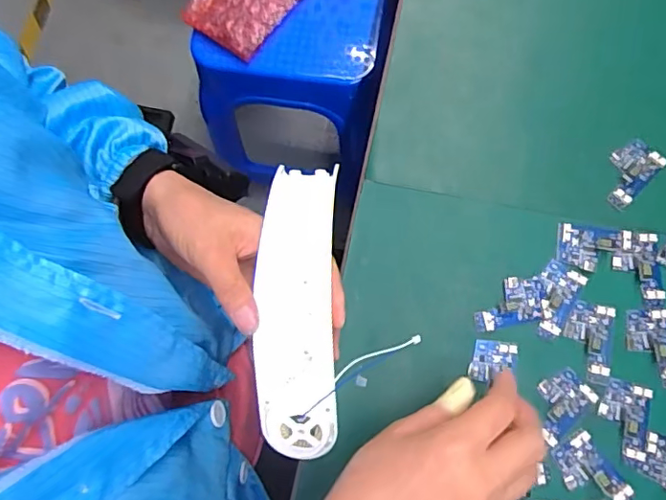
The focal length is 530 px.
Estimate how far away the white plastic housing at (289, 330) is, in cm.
35.9
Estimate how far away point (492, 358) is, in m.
0.403
